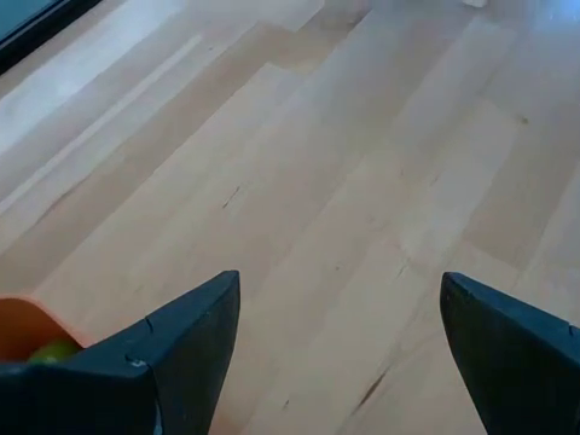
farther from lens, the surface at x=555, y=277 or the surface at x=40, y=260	surface at x=40, y=260
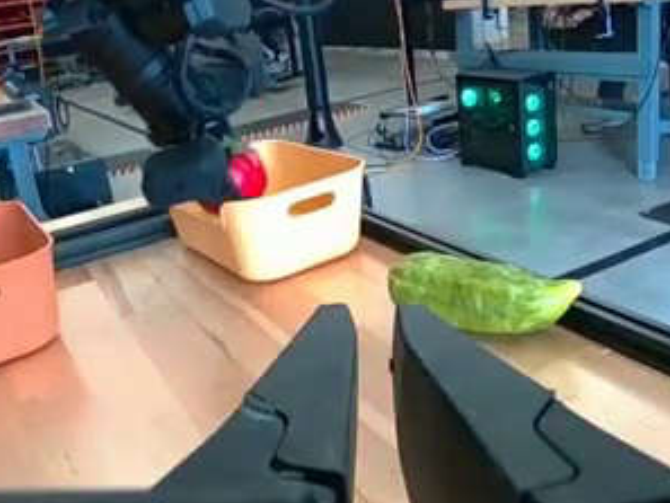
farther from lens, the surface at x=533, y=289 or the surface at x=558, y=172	surface at x=558, y=172
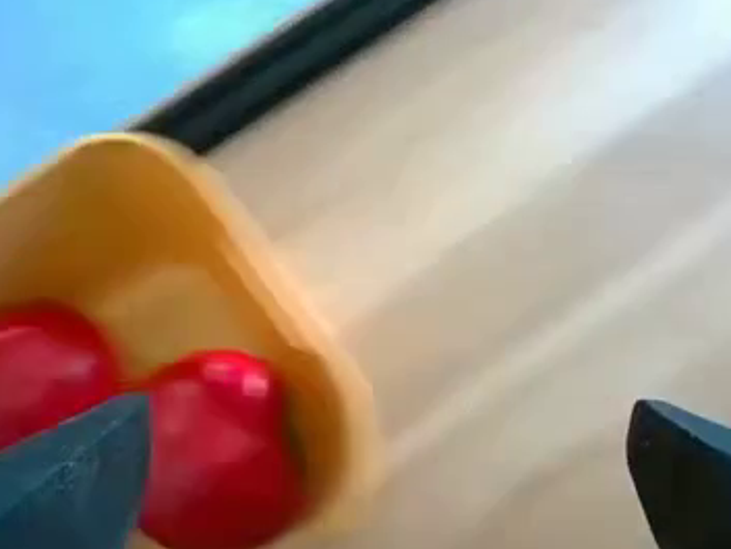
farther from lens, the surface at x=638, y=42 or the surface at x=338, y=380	surface at x=638, y=42
